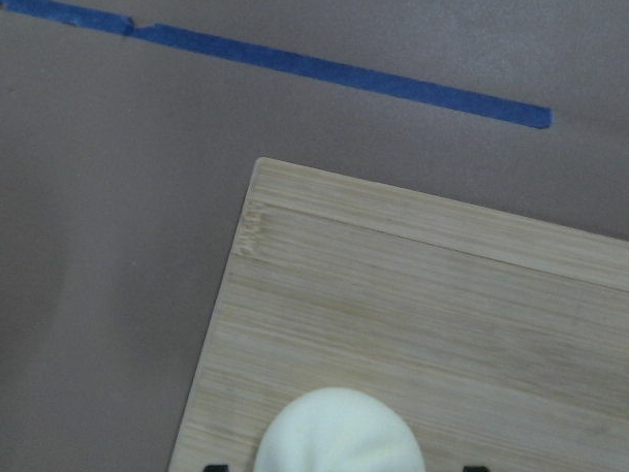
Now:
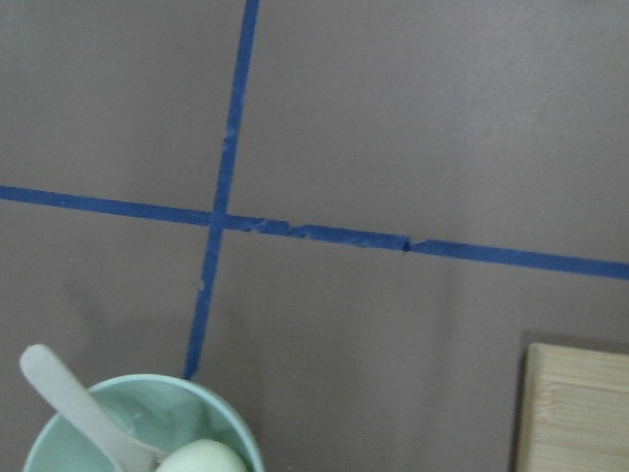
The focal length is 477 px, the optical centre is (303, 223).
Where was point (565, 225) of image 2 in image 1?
[335, 22]
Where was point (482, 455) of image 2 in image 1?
[173, 306]
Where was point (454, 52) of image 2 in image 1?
out of view
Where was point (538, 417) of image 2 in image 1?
[238, 249]
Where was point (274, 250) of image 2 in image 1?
out of view
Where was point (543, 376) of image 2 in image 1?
[256, 195]
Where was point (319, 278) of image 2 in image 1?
[7, 60]
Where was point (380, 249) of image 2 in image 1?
[93, 30]
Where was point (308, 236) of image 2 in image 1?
[4, 5]
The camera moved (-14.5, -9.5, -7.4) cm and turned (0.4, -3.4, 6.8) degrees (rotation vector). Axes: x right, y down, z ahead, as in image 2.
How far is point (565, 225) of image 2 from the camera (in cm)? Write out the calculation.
In image 1: (335, 22)
Lens distortion: small
Without the rotation = (335, 22) rotated by (-0.4, 3.4, -6.8) degrees = (339, 21)
Shift in x = 339 − 565 = -226 px
Pixels from centre = 339 − 303 = 36 px
Depth = (focal length × move right − pixels from centre × move ahead) ÷ shift = (477 × (-14.5) − 36 × (-7.4)) ÷ (-226) = (-6916.5 − (-266.4)) ÷ (-226) = -6650.1 ÷ (-226) = 29.4 cm
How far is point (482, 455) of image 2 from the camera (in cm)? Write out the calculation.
In image 1: (173, 306)
Lens distortion: small
Without the rotation = (173, 306) rotated by (-0.4, 3.4, -6.8) degrees = (213, 321)
Shift in x = 213 − 482 = -269 px
Pixels from centre = 213 − 303 = -90 px
Depth = (focal length × move right − pixels from centre × move ahead) ÷ shift = (477 × (-14.5) − (-90) × (-7.4)) ÷ (-269) = (-6916.5 − 666) ÷ (-269) = -7582.5 ÷ (-269) = 28.2 cm
